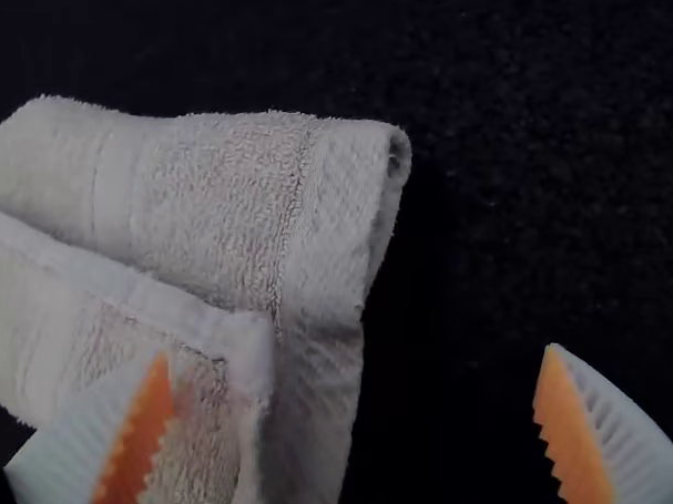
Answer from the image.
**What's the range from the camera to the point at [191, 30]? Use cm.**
19.2 cm

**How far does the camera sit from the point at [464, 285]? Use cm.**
14.1 cm

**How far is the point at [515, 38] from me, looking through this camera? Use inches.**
5.7 in

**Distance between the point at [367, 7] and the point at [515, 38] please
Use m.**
0.045 m

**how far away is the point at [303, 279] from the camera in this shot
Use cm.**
13.0 cm

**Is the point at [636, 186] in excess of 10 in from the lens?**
Nope

